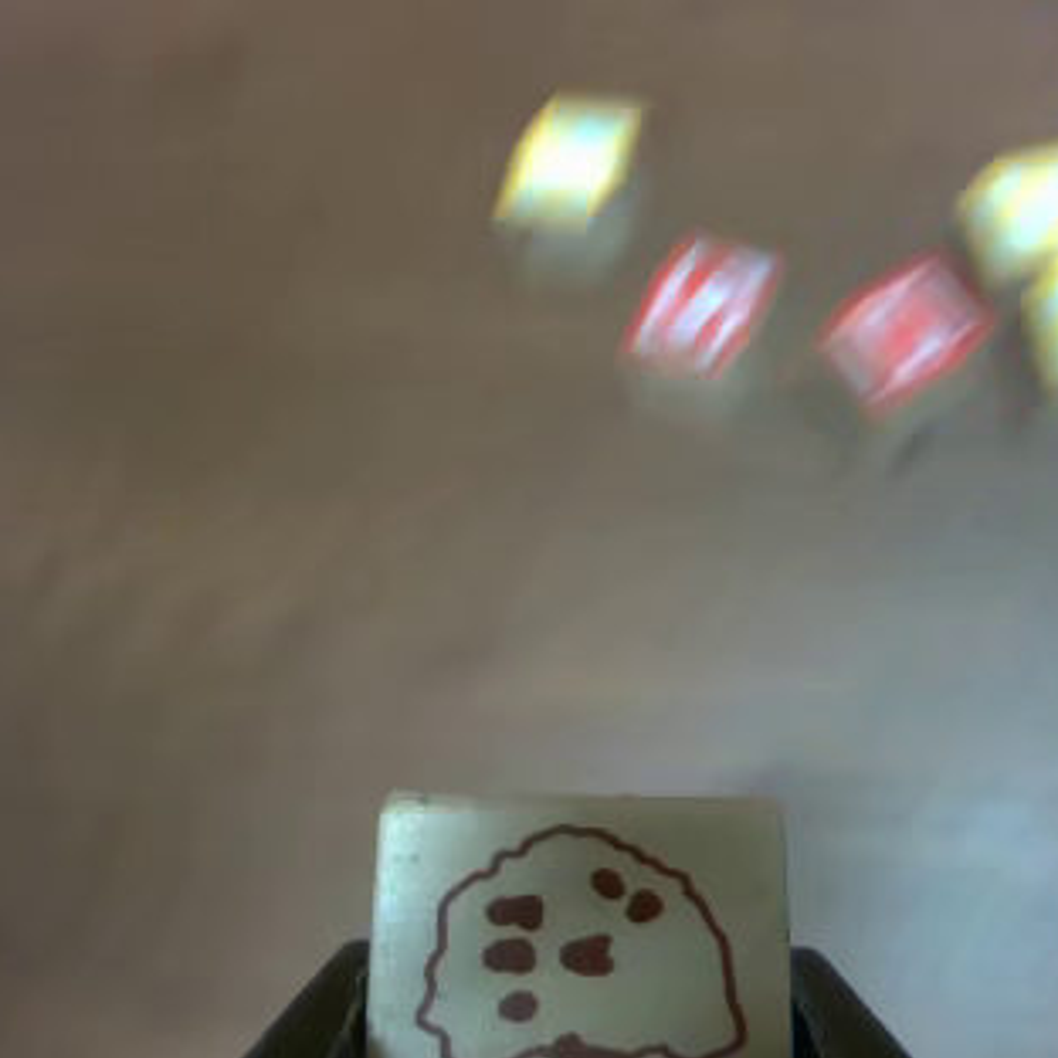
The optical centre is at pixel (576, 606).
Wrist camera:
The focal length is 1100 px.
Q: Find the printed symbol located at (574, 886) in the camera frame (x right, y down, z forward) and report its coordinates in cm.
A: (0.0, 2.2, 8.4)
